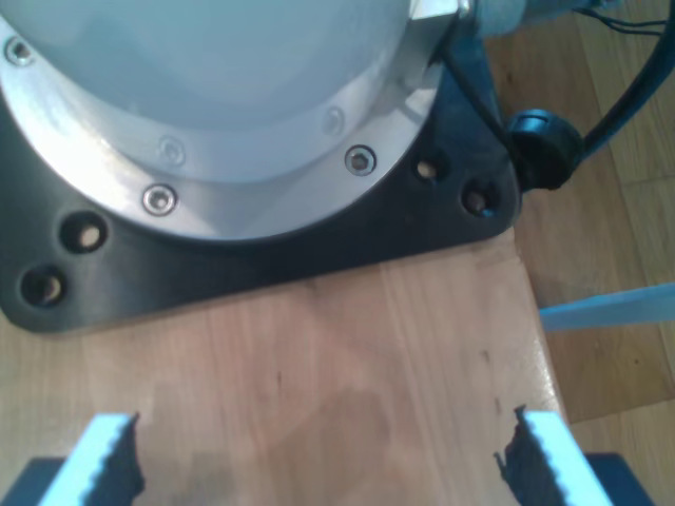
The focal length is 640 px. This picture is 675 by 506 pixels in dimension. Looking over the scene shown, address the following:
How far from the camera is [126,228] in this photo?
0.168m

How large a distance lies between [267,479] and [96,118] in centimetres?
10.8

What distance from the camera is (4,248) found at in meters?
0.173

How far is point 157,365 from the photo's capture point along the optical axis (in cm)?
17.7

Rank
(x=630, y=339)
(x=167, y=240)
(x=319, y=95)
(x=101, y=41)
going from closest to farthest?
(x=101, y=41) < (x=319, y=95) < (x=167, y=240) < (x=630, y=339)

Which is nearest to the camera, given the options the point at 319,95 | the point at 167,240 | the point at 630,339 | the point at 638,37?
the point at 319,95

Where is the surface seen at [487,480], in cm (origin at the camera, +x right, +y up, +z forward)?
(4.2, -6.3, 18.3)

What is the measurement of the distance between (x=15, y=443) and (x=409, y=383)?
10.7cm

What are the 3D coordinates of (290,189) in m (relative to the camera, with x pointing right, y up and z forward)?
(-0.011, 0.016, 0.150)

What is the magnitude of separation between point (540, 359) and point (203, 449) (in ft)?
0.325

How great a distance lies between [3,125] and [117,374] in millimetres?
75

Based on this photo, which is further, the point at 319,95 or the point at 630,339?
the point at 630,339

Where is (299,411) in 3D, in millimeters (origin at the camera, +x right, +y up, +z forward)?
(-11, -43, 180)

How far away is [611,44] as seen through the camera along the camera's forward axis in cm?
108.0

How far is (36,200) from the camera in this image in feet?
0.575

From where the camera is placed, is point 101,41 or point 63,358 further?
point 63,358

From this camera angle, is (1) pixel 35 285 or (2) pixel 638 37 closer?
(1) pixel 35 285

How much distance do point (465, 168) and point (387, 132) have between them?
0.047m

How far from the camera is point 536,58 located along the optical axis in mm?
1060

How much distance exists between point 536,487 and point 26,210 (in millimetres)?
143

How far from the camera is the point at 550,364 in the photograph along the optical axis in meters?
0.189

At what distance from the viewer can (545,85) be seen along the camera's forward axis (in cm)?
105.6

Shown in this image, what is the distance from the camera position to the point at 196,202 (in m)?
0.156
